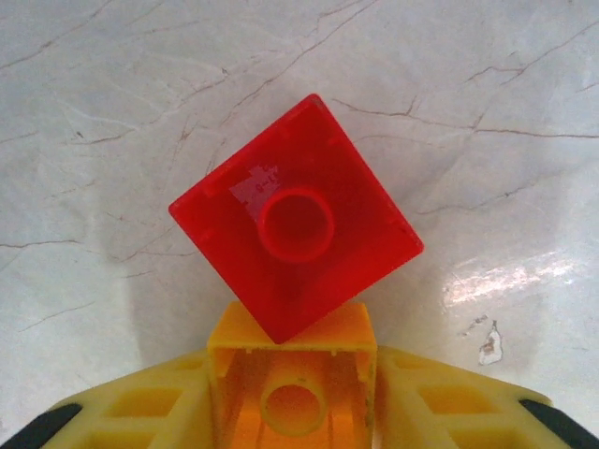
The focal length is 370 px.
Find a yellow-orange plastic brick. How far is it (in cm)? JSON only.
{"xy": [298, 393], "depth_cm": 7.5}
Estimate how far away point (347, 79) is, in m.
0.08
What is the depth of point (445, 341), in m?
0.09
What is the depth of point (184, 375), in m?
0.07
